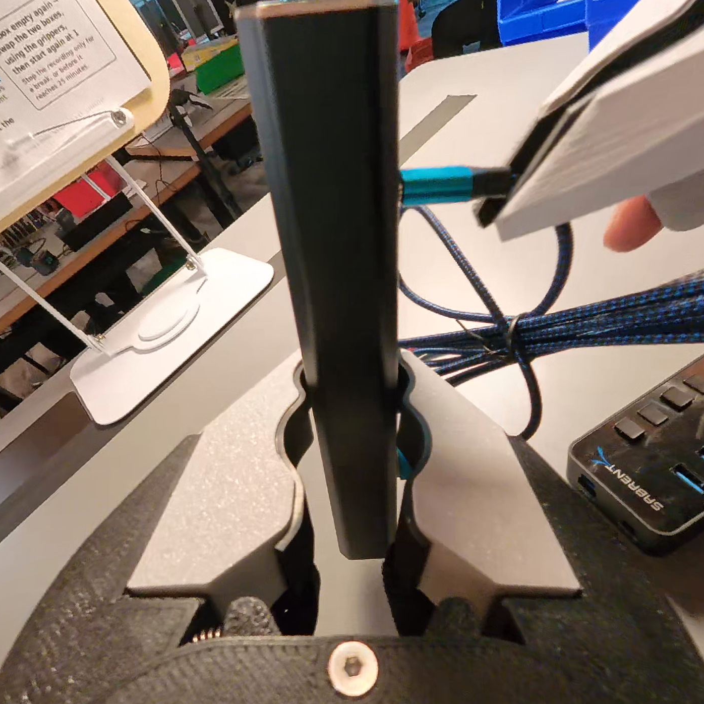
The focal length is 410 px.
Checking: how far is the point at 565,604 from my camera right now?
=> Close to 57 mm.
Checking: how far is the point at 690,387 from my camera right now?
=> Close to 174 mm.
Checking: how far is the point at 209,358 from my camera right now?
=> Close to 375 mm.
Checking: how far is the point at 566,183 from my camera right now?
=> Close to 81 mm.
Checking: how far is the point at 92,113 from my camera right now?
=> Close to 389 mm.
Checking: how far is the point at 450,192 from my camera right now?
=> Close to 88 mm.
